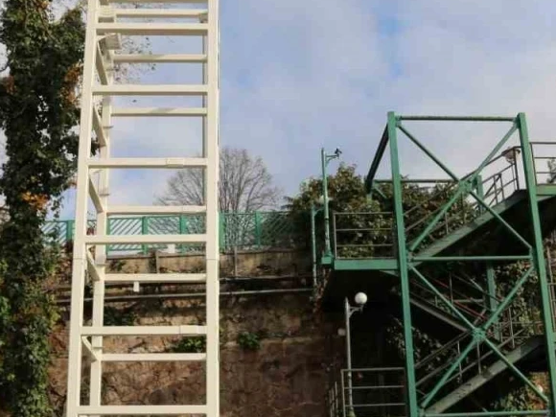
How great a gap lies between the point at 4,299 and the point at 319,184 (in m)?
7.11

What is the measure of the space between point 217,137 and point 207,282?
2654 mm

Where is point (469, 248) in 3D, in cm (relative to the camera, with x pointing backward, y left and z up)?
(-1585, -373, -80)

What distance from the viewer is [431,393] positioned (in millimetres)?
13278

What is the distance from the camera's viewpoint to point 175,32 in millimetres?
14937

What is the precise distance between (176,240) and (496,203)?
602cm

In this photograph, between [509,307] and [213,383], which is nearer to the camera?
[213,383]

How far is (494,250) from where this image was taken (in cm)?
1593

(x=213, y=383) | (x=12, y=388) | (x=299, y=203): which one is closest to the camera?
(x=213, y=383)

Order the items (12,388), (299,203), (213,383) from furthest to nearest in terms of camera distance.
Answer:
1. (299,203)
2. (12,388)
3. (213,383)

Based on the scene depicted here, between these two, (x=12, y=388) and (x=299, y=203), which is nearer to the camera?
(x=12, y=388)

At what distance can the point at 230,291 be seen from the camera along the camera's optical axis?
1756 centimetres

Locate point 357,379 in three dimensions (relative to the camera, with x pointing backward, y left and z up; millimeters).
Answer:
(-16414, -1617, -3494)

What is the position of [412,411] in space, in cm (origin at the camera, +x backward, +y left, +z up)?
(-1334, -225, -339)

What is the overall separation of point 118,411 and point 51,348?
15.2ft

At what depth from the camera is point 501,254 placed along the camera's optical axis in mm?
16026

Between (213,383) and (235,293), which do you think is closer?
(213,383)

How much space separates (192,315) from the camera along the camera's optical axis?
1741 centimetres

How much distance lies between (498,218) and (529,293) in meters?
2.74

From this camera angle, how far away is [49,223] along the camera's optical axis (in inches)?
668

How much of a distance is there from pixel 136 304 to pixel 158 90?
5193 mm

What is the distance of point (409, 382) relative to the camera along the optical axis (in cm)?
1345

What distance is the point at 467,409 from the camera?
1486cm
